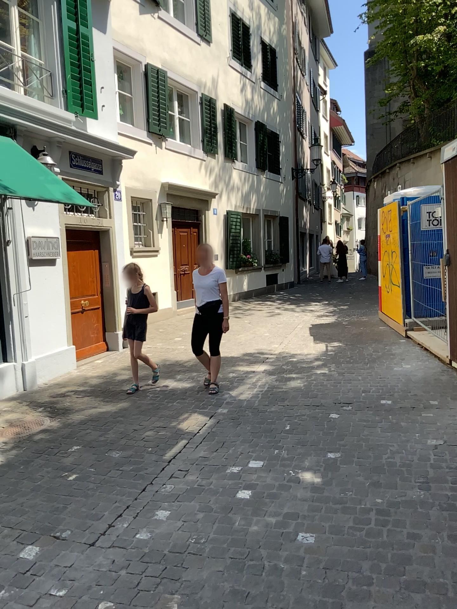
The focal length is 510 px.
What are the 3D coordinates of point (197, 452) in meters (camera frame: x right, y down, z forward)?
(-0.25, 1.16, 3.95)

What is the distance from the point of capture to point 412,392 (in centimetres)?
498

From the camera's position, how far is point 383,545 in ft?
8.48

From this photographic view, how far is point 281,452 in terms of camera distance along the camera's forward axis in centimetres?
385

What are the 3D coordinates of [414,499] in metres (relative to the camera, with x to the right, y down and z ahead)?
(1.09, 1.16, 2.99)

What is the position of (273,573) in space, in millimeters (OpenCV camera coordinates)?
(213, 1301, 2438)

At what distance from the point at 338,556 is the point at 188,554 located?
0.77 metres

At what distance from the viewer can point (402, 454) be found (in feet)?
11.9

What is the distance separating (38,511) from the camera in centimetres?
313

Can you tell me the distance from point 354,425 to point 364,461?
2.33 feet

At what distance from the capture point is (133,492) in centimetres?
335

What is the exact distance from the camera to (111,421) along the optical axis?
4684mm

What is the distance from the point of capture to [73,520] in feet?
9.91

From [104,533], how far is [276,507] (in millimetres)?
1007

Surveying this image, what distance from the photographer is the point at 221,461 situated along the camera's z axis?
148 inches
